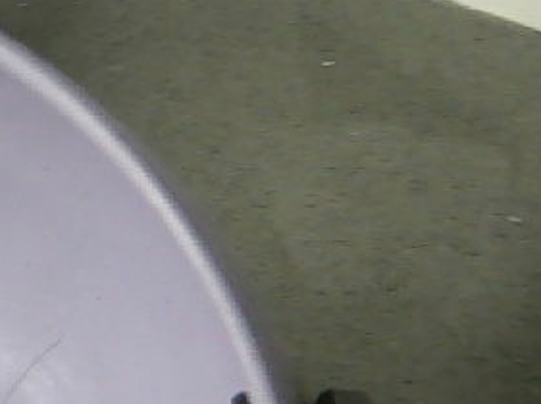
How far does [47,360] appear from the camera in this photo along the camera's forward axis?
0.527ft

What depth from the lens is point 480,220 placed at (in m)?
0.537

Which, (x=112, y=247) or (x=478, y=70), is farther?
(x=478, y=70)

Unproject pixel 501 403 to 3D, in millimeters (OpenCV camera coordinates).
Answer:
(115, 101, 473)

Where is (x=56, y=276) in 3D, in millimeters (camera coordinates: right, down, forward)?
(-34, 12, 155)

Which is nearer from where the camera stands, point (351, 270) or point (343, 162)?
point (351, 270)

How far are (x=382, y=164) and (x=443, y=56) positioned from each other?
0.094 m

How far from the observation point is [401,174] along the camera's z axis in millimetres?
563

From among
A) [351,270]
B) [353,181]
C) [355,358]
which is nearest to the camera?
[355,358]

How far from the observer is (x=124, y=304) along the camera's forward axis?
0.491 ft

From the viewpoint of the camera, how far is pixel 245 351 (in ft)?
0.342

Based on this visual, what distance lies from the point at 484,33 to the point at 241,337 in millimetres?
548

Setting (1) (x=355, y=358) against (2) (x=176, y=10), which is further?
(2) (x=176, y=10)

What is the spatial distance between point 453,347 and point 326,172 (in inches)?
5.35

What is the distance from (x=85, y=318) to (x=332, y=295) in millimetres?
373

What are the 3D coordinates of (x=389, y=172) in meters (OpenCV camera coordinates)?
(0.071, -0.017, 0.565)

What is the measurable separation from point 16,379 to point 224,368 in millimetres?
45

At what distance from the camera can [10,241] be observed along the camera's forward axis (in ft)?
0.510

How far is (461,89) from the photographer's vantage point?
0.594 meters

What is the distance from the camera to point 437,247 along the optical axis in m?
0.530

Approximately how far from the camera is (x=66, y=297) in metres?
0.156

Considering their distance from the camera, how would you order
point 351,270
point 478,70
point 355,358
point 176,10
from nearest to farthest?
1. point 355,358
2. point 351,270
3. point 478,70
4. point 176,10
